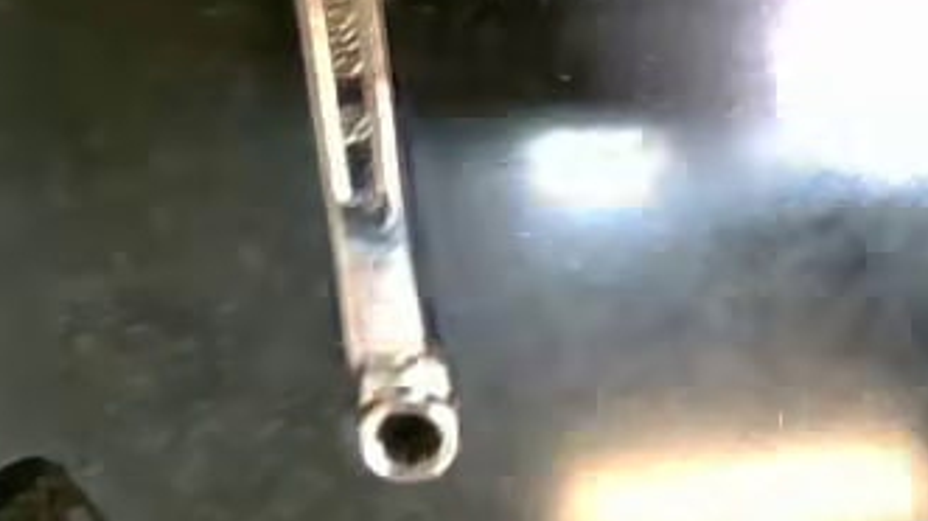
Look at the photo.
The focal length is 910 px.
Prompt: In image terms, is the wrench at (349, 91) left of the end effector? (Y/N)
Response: Y

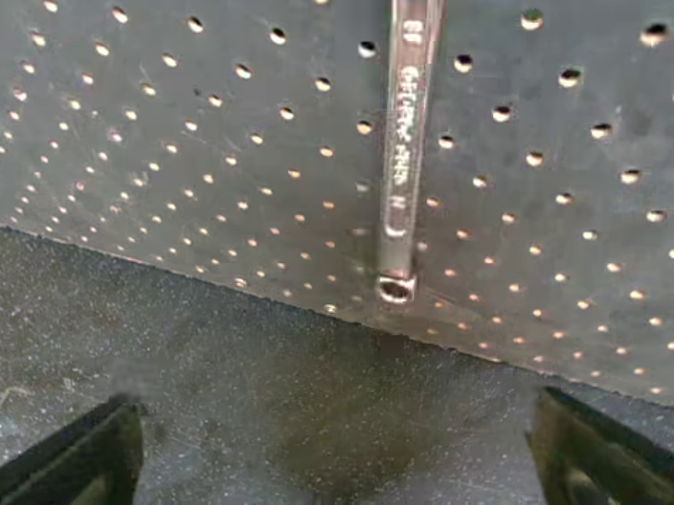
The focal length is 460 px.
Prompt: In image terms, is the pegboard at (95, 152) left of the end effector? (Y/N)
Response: Y

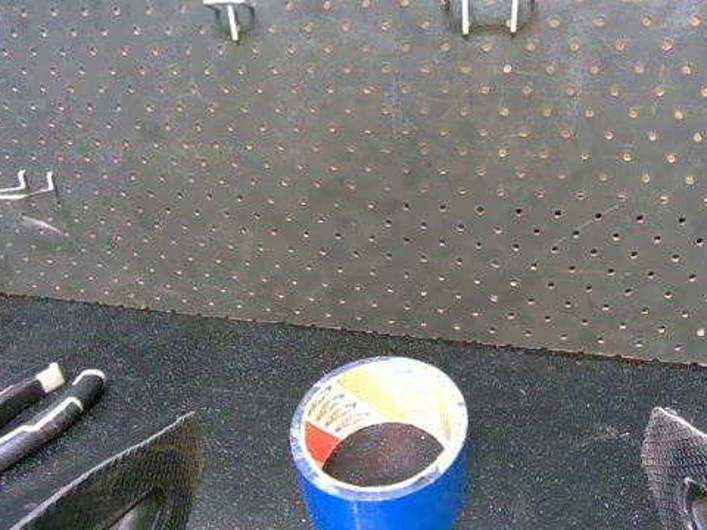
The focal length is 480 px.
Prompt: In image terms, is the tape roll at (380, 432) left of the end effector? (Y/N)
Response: Y

